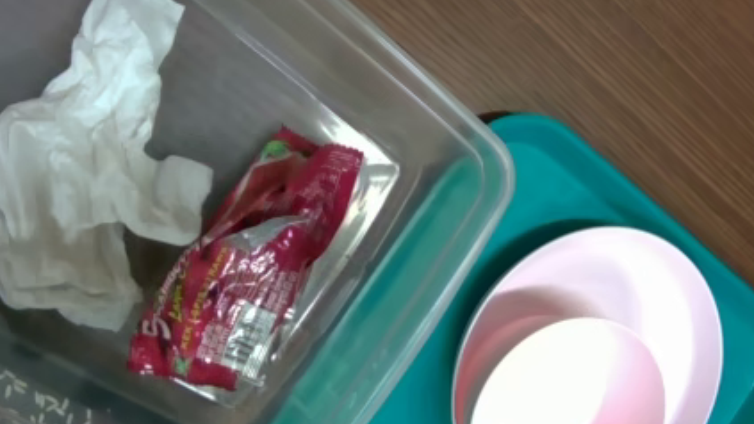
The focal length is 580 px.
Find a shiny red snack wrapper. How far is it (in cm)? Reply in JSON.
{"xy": [209, 328], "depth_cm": 25.3}
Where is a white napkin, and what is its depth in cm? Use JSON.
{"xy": [75, 184], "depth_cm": 24.1}
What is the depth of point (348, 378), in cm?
27.8
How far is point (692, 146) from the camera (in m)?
0.36
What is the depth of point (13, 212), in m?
0.23
